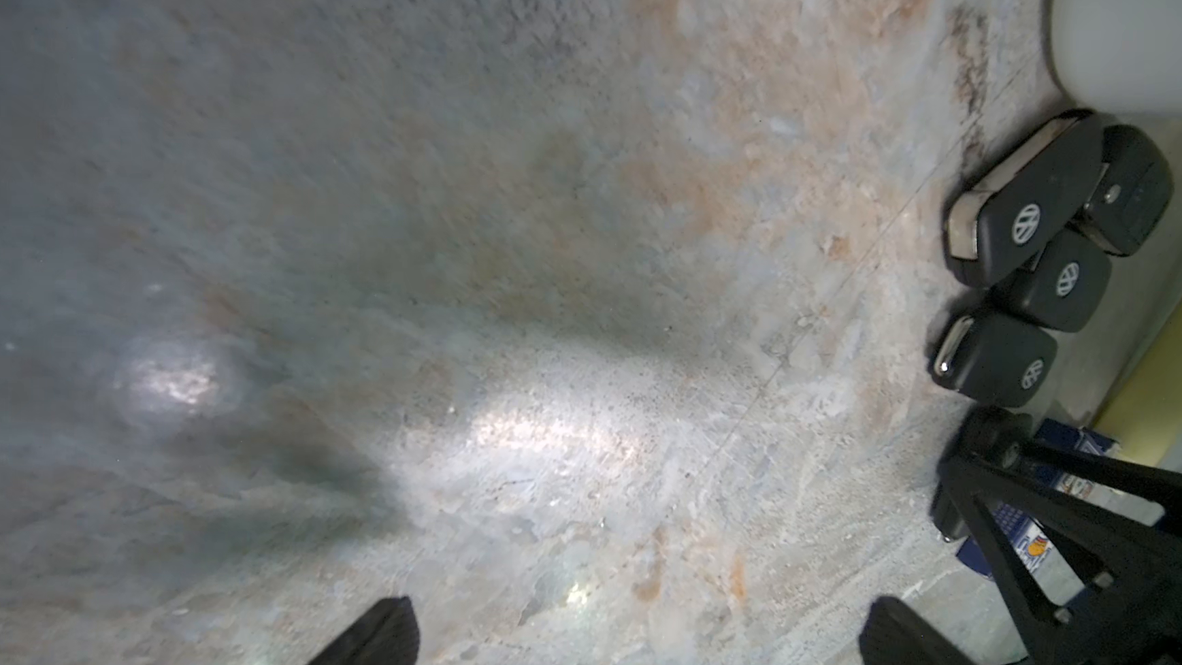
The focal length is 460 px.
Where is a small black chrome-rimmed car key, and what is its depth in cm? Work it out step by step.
Position in the image: (1031, 193)
Endpoints: (948, 266), (1101, 137)
Apparent size = sqrt((1101 - 948)**2 + (266 - 137)**2) = 200 px
Actual size ~ 6.5 cm
Depth = focal length * actual size / apparent size = 460 * 6.5 / 200 = 14.9 cm
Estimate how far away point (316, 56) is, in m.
0.076
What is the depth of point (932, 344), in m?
0.181
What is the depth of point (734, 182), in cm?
11.7
